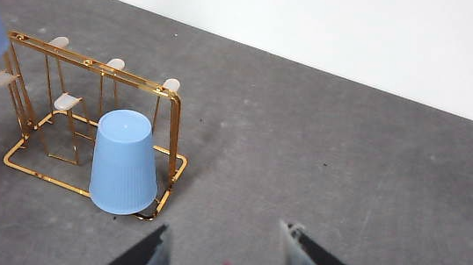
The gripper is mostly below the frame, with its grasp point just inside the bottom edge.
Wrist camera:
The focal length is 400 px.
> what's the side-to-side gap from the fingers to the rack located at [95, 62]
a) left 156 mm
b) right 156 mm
a
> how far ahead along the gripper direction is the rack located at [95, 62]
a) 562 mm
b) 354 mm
b
